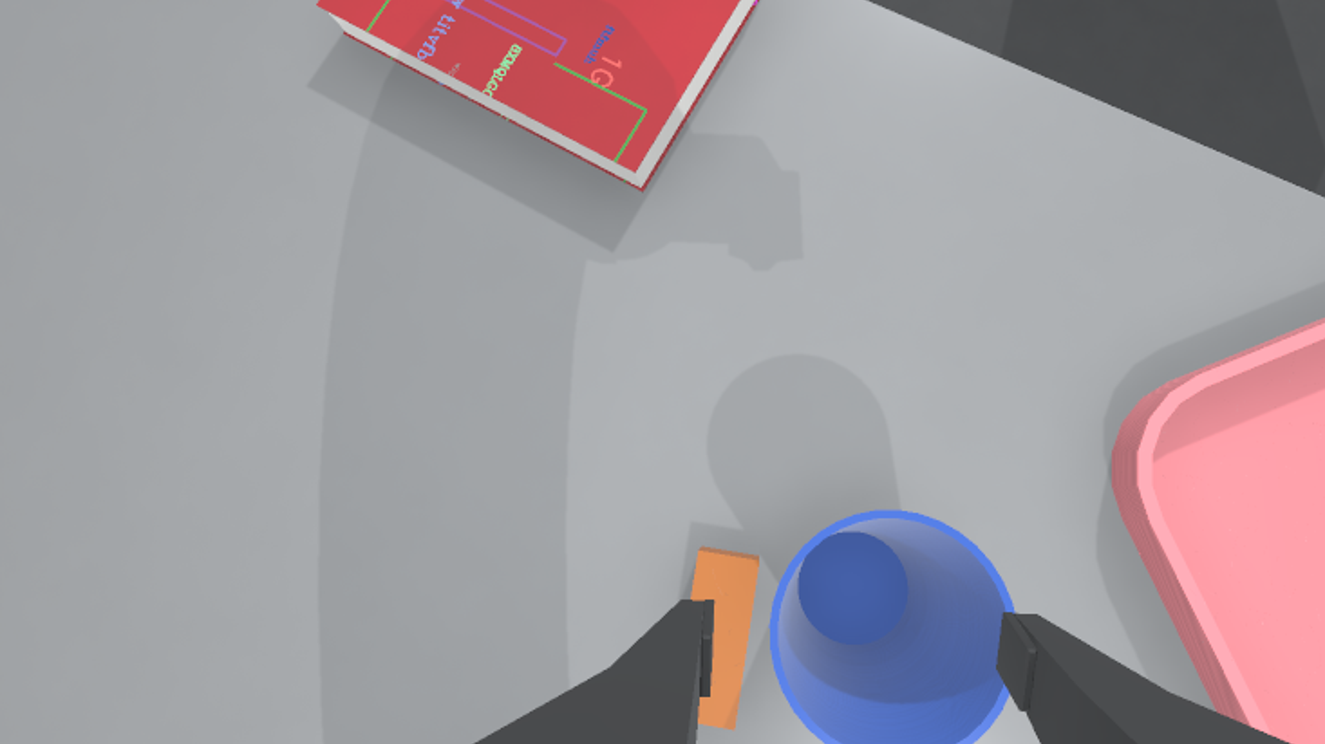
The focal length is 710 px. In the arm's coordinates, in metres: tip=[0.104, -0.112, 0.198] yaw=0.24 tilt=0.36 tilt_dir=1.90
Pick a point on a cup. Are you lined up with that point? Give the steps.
Cup: pixel (892, 638)
Spot straight below the gripper: (807, 554)
Gap right in the picture ≈ 0.045 m
Gap up in the picture ≈ -0.043 m
Picture right, in the arm's axes = (cos(yaw), sin(yaw)) = (cos(0.24), sin(0.24)) = (0.971, 0.238)
Picture up, in the arm's axes = (-sin(yaw), cos(yaw)) = (-0.238, 0.971)
Move = gap right × picture right + gap up × picture up = 0.045 × (0.971, 0.238) + (-0.043) × (-0.238, 0.971) = (0.054, -0.031) m
New position = tip + move = (0.104, -0.112) + (0.054, -0.031) = (0.158, -0.143) m
Length of the move = √(0.054² + (-0.031)²) = 0.062 m
Lined up (within 0.02 m)? 0.062 ≥ 0.02, so no
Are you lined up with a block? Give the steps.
Block: pixel (732, 616)
Spot straight below the gripper: (807, 554)
Gap right in the picture ≈ -0.032 m
Gap up in the picture ≈ -0.034 m
Picture right, in the arm's axes = (cos(yaw), sin(yaw)) = (cos(0.24), sin(0.24)) = (0.971, 0.238)
Picture up, in the arm's axes = (-sin(yaw), cos(yaw)) = (-0.238, 0.971)
Move = gap right × picture right + gap up × picture up = -0.032 × (0.971, 0.238) + (-0.034) × (-0.238, 0.971) = (-0.023, -0.041) m
New position = tip + move = (0.104, -0.112) + (-0.023, -0.041) = (0.081, -0.153) m
Length of the move = √((-0.023)² + (-0.041)²) = 0.047 m
Lined up (within 0.02 m)? 0.047 ≥ 0.02, so no
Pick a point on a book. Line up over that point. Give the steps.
Book: pixel (557, 24)
Spot straight below the gripper: (807, 554)
Gap right in the picture ≈ -0.137 m
Gap up in the picture ≈ 0.271 m
Picture right, in the arm's axes = (cos(yaw), sin(yaw)) = (cos(0.24), sin(0.24)) = (0.971, 0.238)
Picture up, in the arm's axes = (-sin(yaw), cos(yaw)) = (-0.238, 0.971)
Move = gap right × picture right + gap up × picture up = -0.137 × (0.971, 0.238) + 0.271 × (-0.238, 0.971) = (-0.198, 0.231) m
New position = tip + move = (0.104, -0.112) + (-0.198, 0.231) = (-0.094, 0.119) m
Length of the move = √((-0.198)² + 0.231²) = 0.304 m
Lined up to begin with (within 0.02 m)? 0.304 ≥ 0.02, so no
